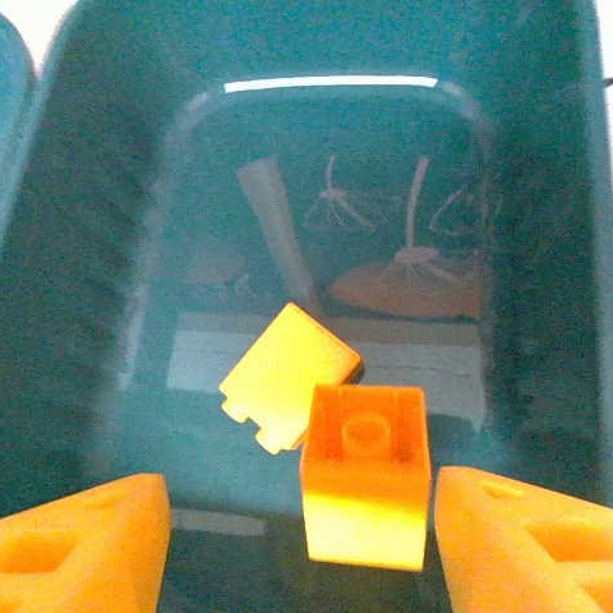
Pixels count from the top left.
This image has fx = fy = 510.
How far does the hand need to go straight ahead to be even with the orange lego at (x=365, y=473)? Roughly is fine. 1 in
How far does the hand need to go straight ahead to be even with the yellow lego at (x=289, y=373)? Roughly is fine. 3 in
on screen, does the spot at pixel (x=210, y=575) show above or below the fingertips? below
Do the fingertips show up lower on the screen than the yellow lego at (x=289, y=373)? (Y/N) Y
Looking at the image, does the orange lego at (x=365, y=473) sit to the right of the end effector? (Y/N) Y
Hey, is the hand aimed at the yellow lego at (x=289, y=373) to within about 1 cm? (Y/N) N
